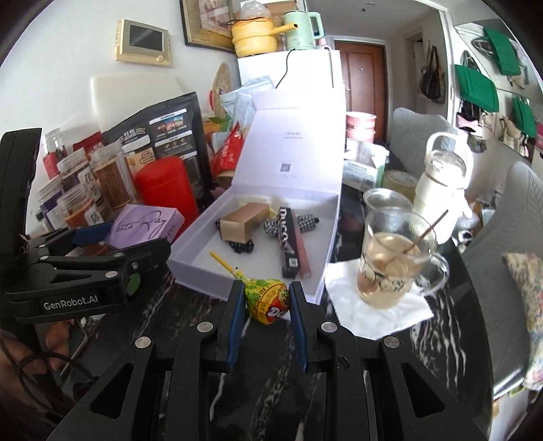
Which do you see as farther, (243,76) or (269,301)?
(243,76)

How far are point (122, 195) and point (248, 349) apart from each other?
0.290 metres

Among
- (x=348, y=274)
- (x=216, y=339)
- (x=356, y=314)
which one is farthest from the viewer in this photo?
(x=348, y=274)

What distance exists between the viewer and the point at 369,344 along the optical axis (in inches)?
2.67

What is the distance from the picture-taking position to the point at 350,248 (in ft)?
1.073

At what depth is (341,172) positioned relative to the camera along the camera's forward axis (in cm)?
35.9

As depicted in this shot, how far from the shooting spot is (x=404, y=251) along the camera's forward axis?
209 millimetres

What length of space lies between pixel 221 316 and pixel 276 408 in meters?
0.163

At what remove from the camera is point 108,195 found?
0.861ft

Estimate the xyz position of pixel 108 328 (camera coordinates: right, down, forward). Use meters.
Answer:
(-0.255, 0.156, 0.238)

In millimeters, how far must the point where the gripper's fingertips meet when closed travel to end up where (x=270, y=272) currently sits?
177

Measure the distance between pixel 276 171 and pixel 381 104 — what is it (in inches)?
147.37

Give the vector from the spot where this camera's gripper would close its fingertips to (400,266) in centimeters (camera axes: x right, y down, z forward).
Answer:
(12.9, -0.3, 4.3)

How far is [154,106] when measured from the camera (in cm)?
34.4

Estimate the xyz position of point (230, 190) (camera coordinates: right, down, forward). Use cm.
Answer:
(-7.5, -8.5, 42.3)

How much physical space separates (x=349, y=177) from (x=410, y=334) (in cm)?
39.2

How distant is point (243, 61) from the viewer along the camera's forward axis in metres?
0.788

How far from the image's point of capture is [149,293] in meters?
0.295

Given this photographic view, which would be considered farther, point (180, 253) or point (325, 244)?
point (325, 244)

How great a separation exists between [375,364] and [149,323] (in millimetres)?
298

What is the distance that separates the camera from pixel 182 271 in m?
0.275

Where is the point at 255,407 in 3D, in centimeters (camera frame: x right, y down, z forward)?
(-1.2, 18.2, 16.0)

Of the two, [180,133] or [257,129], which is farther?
[257,129]

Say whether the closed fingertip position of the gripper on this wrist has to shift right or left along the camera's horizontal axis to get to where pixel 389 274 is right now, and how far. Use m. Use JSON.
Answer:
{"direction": "right", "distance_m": 0.124}

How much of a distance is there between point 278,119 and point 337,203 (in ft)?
0.832

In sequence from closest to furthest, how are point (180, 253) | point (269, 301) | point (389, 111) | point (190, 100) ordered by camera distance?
point (269, 301)
point (180, 253)
point (190, 100)
point (389, 111)

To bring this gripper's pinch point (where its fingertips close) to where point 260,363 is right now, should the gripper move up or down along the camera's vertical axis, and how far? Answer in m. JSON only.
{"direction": "down", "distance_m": 0.112}
